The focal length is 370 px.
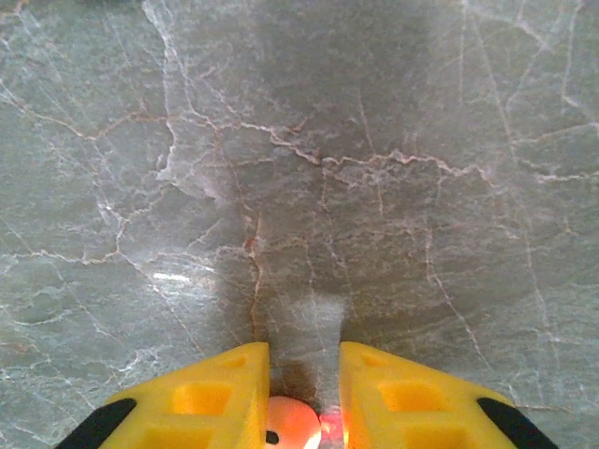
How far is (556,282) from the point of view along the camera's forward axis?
3.11 inches

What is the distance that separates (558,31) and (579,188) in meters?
0.029

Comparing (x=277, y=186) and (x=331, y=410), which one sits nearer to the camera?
(x=277, y=186)

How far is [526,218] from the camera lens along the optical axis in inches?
2.91

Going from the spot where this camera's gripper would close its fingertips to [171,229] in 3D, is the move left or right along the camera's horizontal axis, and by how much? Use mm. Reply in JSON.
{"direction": "left", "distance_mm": 30}

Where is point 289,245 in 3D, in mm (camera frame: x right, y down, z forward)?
(-3, 5, 81)

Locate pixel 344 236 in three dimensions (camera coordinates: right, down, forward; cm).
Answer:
(0.9, 0.3, 7.9)

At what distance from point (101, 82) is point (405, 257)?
0.235ft

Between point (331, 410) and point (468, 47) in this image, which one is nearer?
point (468, 47)

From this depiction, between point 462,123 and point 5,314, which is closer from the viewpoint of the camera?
point 462,123

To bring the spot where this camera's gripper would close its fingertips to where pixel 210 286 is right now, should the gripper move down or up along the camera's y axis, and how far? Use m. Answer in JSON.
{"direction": "up", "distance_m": 0.020}

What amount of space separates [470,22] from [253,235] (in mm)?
57

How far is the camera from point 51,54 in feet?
0.227

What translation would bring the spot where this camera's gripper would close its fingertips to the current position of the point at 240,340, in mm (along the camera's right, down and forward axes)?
(-17, -4, 0)

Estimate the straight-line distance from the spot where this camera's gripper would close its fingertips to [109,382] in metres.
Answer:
0.058

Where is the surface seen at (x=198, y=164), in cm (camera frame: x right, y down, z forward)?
(-2.2, -1.2, 7.6)

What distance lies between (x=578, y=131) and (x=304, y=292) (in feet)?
0.207

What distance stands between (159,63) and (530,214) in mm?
78

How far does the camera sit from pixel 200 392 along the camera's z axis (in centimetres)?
7.1

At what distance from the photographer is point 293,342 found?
0.093m

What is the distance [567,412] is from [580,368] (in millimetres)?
15

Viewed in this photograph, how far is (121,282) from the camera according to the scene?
0.295ft

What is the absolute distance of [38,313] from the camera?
97mm

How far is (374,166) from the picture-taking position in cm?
7.2

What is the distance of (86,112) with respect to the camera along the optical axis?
0.073 metres
